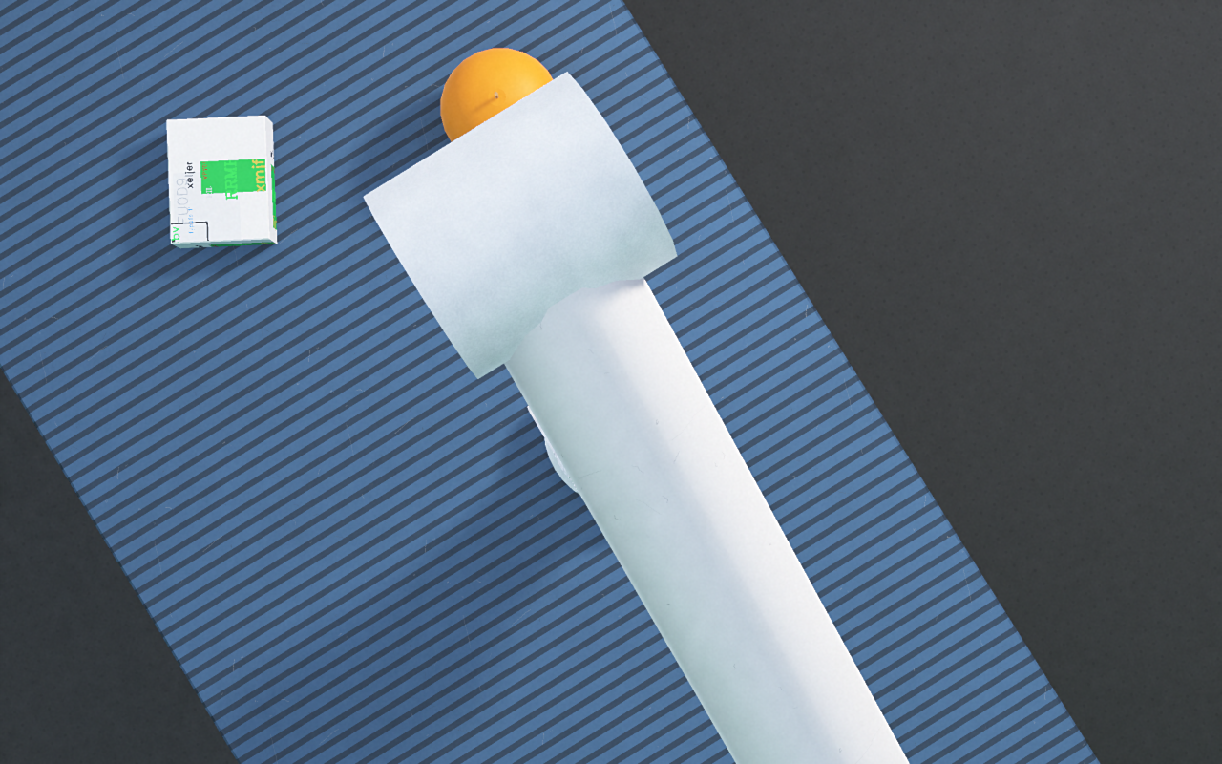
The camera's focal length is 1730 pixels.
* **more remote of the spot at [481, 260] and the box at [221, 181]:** box at [221, 181]
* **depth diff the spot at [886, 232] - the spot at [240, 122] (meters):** 0.7
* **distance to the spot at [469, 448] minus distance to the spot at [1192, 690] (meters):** -0.6
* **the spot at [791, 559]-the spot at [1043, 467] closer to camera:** spot at [791, 559]
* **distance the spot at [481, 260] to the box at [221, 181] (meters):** 0.6
